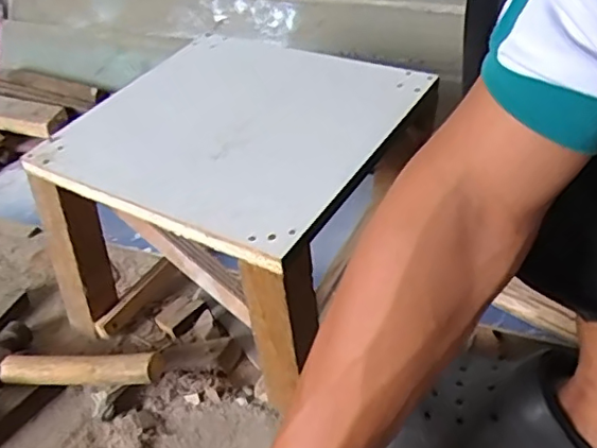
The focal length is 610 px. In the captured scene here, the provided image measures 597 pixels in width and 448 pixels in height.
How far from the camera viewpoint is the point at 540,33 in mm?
263

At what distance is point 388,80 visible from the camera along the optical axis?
585mm

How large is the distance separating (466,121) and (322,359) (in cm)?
15.1

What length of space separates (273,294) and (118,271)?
341 millimetres

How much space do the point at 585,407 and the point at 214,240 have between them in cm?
30.9

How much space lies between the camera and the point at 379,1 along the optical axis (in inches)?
33.47

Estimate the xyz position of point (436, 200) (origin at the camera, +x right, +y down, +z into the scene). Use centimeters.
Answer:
(6.9, -1.2, 30.6)

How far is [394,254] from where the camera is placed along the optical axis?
1.040ft

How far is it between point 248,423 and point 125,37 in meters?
0.635

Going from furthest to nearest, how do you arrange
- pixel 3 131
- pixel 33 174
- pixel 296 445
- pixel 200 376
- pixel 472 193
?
1. pixel 3 131
2. pixel 200 376
3. pixel 33 174
4. pixel 296 445
5. pixel 472 193

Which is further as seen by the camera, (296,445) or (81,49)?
(81,49)

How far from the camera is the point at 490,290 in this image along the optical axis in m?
0.322

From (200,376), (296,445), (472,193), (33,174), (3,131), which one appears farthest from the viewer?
(3,131)

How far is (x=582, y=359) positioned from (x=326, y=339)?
237 millimetres

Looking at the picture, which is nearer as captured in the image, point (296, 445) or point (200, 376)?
point (296, 445)

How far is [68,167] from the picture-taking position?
534mm

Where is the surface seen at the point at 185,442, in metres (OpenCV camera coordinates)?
(-0.106, 0.204, 0.568)

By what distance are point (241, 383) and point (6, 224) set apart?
1.322 ft

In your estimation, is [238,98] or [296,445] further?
[238,98]

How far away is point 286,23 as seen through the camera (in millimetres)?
865

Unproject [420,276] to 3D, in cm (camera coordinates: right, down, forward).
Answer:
(6.2, 2.7, 31.2)

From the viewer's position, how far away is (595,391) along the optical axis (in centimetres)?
46.5

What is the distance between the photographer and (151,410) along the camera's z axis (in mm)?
581
